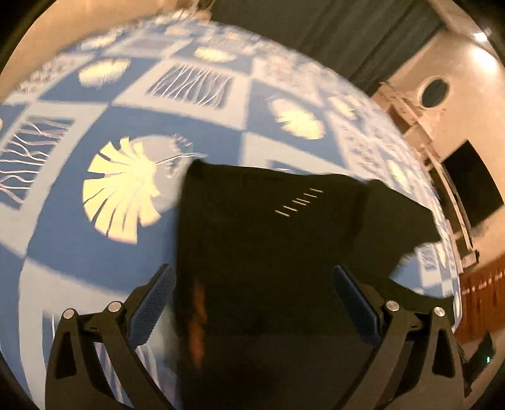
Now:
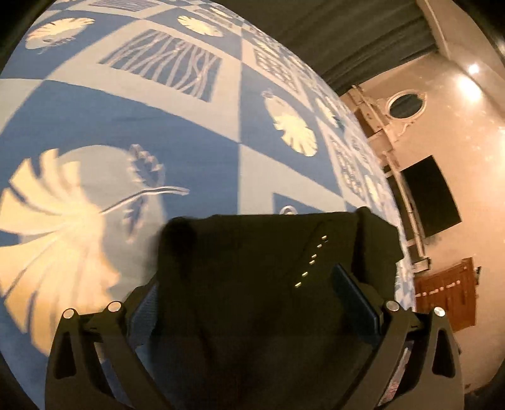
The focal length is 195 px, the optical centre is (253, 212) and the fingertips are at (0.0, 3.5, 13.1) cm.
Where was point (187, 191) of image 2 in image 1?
[206, 155]
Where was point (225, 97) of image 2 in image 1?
[236, 103]
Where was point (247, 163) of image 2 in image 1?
[250, 142]
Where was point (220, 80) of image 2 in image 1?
[233, 92]
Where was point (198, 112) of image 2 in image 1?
[216, 115]
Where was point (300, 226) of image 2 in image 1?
[294, 181]
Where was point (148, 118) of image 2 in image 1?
[182, 121]
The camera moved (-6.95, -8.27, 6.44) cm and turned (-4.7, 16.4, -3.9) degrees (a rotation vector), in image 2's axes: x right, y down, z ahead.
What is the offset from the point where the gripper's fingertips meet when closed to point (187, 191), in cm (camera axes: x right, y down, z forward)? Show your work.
In image 1: (206, 155)
Lens distortion: small
Corrected for the turn = (206, 155) rotated by (4.7, -16.4, 3.9) degrees = (143, 123)
Disparity in y = 123 - 191 = -68 px
Pixels from centre = 123 - 212 = -89 px
Depth = (focal length * move down - pixels from centre * move ahead) / disparity = (195 * (-8.27) - (-89) * 6.44) / (-68) = (-1612.65 - (-573.16)) / (-68) = -1039.49 / (-68) = 15.3 cm
Right of the camera ~ -5.4 cm
Down from the camera ~ -1.7 cm
Offset = (right, down, depth) - fingertips = (-5.4, -1.7, 15.3) - (0.0, 3.5, 13.1) = (-5.4, -5.2, 2.2) cm
Between the fingers? no
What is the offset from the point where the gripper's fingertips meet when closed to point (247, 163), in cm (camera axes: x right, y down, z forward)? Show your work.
In image 1: (250, 142)
Lens distortion: small
Corrected for the turn = (250, 142) rotated by (4.7, -16.4, 3.9) degrees = (197, 118)
Disparity in x = 197 - 247 = -50 px
Pixels from centre = 197 - 253 = -56 px
Depth = (focal length * move right - pixels from centre * move ahead) / disparity = (195 * (-6.95) - (-56) * 6.44) / (-50) = (-1355.25 - (-360.64)) / (-50) = -994.61 / (-50) = 19.9 cm
Right of the camera = (x - centre x) * depth / focal length = (247 - 253) * 19.9 / 195 = -0.6 cm
Down from the camera = (y - centre y) * depth / focal length = (163 - 212) * 19.9 / 195 = -5.0 cm
Offset = (right, down, depth) - fingertips = (-0.6, -5.0, 19.9) - (0.0, 3.5, 13.1) = (-0.6, -8.5, 6.8) cm
Between the fingers? no
